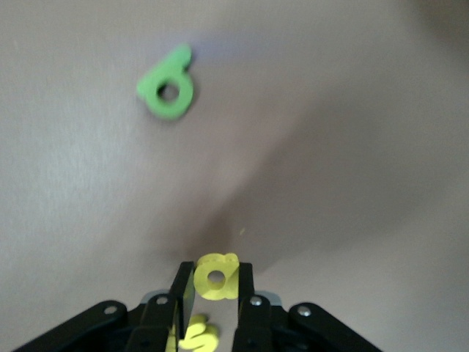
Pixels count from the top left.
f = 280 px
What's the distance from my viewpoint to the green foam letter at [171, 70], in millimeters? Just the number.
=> 138
